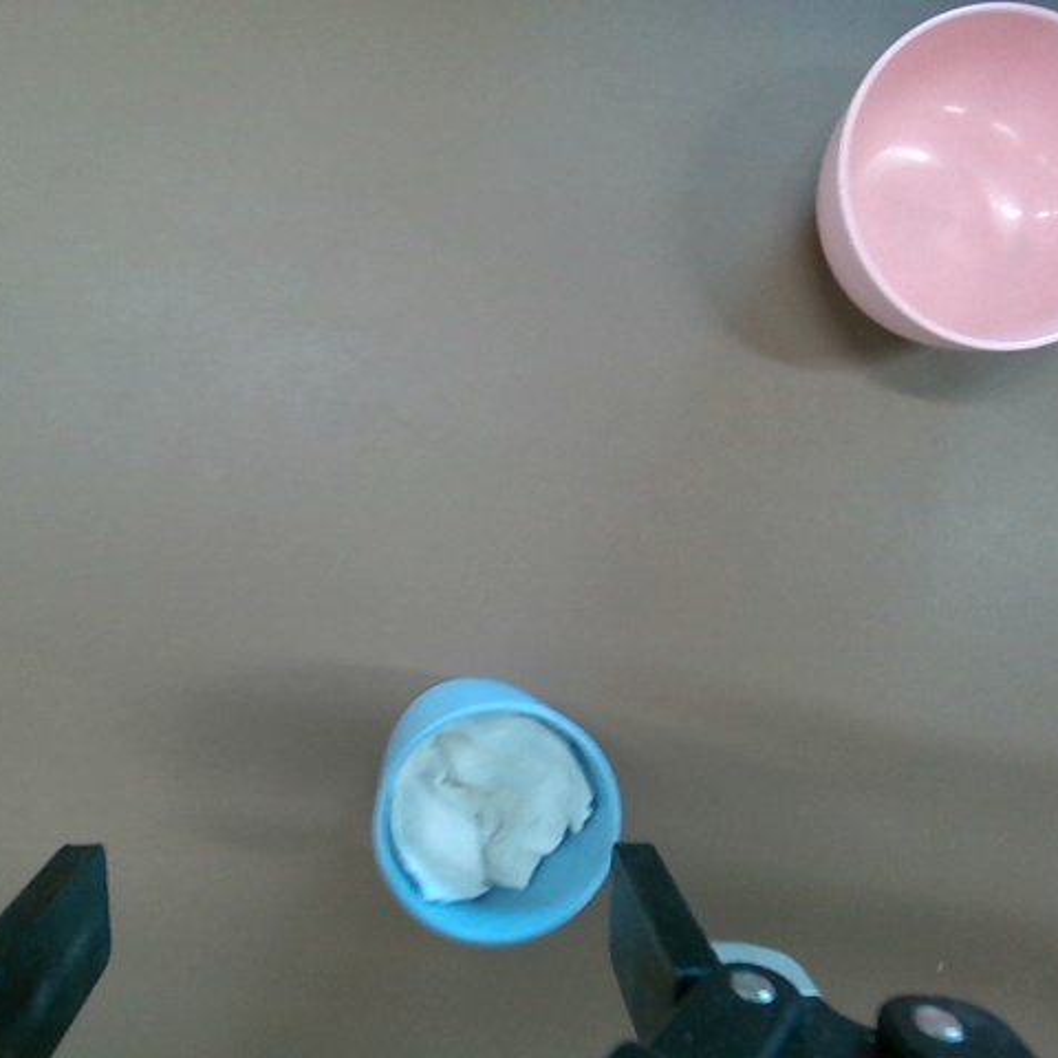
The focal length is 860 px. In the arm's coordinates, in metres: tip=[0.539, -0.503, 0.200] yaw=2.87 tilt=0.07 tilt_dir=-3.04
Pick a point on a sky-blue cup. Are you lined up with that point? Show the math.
Sky-blue cup: at (503, 915)
Spot straight below the gripper: (359, 653)
Offset right in the picture ≈ 0.047 m
Offset up in the picture ≈ -0.072 m
Picture right, in the arm's axes = (cos(yaw), sin(yaw)) = (cos(2.87), sin(2.87)) = (-0.963, 0.268)
Picture up, in the arm's axes = (-sin(yaw), cos(yaw)) = (-0.268, -0.963)
Move = offset right * picture right + offset up * picture up = 0.047 * (-0.963, 0.268) + (-0.072) * (-0.268, -0.963) = (-0.026, 0.082) m
Goal = tip + move = (0.539, -0.503) + (-0.026, 0.082) = (0.513, -0.421) m
Distance to move = sqrt((-0.026)^2 + 0.082^2) = 0.086 m
Lined up (within 0.02 m)? 0.086 >= 0.02, so no
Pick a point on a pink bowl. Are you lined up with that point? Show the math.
Pink bowl: at (968, 159)
Spot straight below the gripper: (359, 653)
Offset right in the picture ≈ 0.267 m
Offset up in the picture ≈ 0.209 m
Picture right, in the arm's axes = (cos(yaw), sin(yaw)) = (cos(2.87), sin(2.87)) = (-0.963, 0.268)
Picture up, in the arm's axes = (-sin(yaw), cos(yaw)) = (-0.268, -0.963)
Move = offset right * picture right + offset up * picture up = 0.267 * (-0.963, 0.268) + 0.209 * (-0.268, -0.963) = (-0.313, -0.130) m
Goal = tip + move = (0.539, -0.503) + (-0.313, -0.130) = (0.226, -0.633) m
Distance to move = sqrt((-0.313)^2 + (-0.130)^2) = 0.339 m
Lined up (within 0.02 m)? 0.339 >= 0.02, so no
